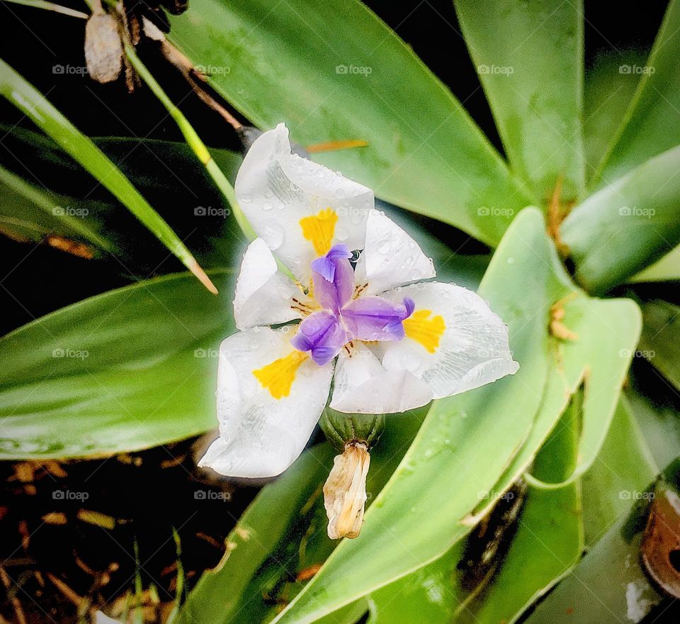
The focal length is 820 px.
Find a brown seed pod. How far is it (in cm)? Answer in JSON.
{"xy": [103, 48], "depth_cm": 23.0}
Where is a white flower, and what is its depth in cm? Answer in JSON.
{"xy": [336, 317], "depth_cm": 20.3}
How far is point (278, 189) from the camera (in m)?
0.198
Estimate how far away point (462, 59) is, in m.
0.252
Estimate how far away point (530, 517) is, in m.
0.230
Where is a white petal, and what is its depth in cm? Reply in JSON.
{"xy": [296, 200], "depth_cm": 20.1}
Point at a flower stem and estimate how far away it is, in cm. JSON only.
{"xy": [193, 140], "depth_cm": 21.2}
